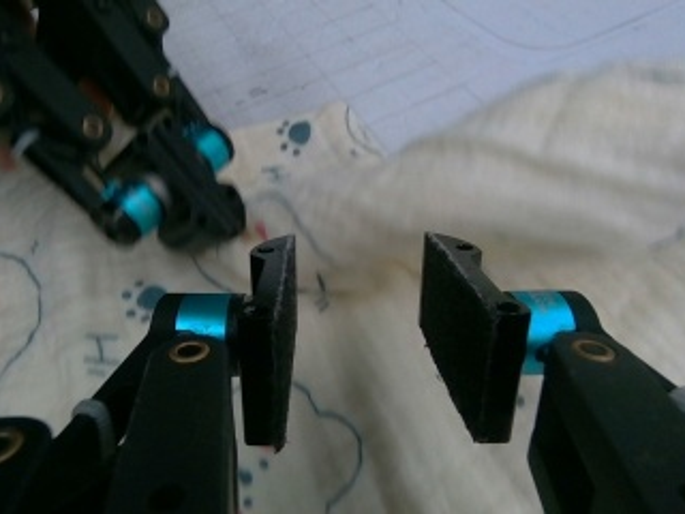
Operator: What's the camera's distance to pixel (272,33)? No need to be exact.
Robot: Estimated at 9 in.
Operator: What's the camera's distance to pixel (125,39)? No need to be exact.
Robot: Estimated at 5 in.
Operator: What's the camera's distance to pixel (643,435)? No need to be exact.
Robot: Estimated at 2 in.
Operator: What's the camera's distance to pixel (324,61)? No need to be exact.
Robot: Estimated at 9 in.
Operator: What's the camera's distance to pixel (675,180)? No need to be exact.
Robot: Estimated at 7 in.
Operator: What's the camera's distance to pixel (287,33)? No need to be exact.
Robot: Estimated at 9 in.
